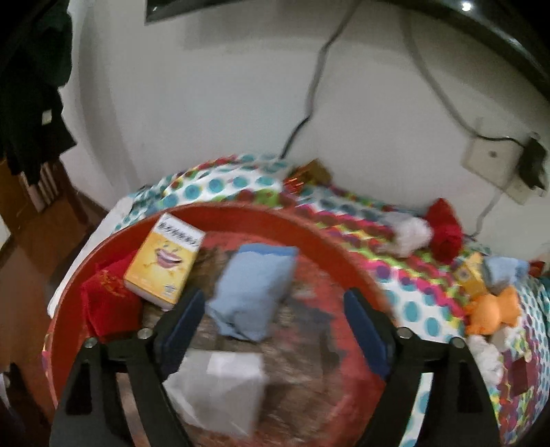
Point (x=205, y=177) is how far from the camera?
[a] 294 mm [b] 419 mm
[a] 294 mm

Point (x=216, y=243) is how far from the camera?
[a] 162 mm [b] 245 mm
[b] 245 mm

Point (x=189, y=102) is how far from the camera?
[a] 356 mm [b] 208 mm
[a] 356 mm

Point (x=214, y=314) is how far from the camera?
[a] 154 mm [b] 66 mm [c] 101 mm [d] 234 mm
[a] 154 mm

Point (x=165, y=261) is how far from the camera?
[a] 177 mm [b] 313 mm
[a] 177 mm

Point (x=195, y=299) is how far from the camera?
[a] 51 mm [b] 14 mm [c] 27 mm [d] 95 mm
[d] 95 mm

